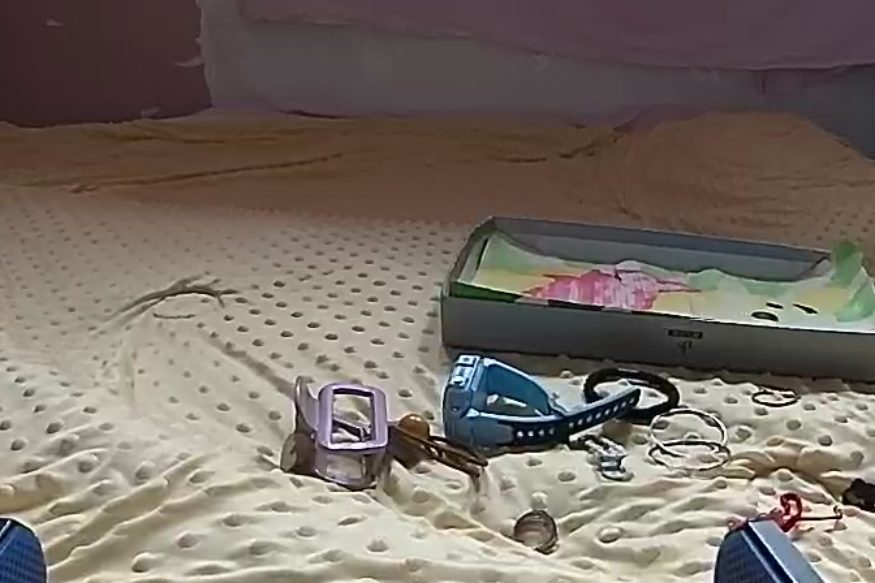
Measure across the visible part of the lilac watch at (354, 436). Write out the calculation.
Real size ≈ 5.3 cm
Opposite edges: (293, 427), (391, 442)
Size in the image = √((391 − 293)² + (442 − 427)²) = 99 px
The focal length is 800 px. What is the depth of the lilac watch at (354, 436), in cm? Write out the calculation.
Distance = focal length × real size ÷ size in the image = 800 × 5.3 ÷ 99 = 42.8 cm
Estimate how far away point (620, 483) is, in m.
0.374
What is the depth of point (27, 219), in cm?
77.3
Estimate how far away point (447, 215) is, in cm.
101.9
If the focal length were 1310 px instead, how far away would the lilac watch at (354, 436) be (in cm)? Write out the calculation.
Distance = focal length × real size ÷ size in the image = 1310 × 5.3 ÷ 99 = 70.1 cm
